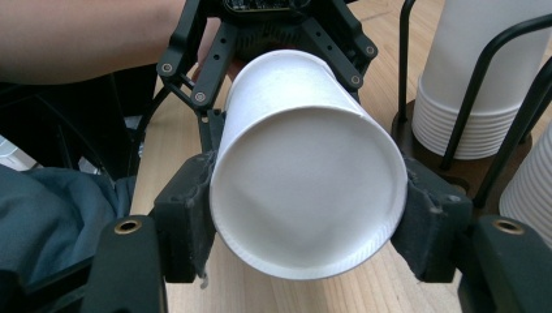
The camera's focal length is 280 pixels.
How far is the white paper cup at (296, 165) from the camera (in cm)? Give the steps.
True size: about 5.3 cm
Edge pixels: (218, 150), (405, 186)
Size in the image = sqrt((405 - 218)^2 + (186 - 150)^2) = 190 px
Depth = focal length * true size / size in the image = 280 * 5.3 / 190 = 7.8 cm
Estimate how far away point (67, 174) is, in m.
0.35
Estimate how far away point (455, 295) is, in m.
0.18
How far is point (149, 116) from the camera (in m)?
0.39
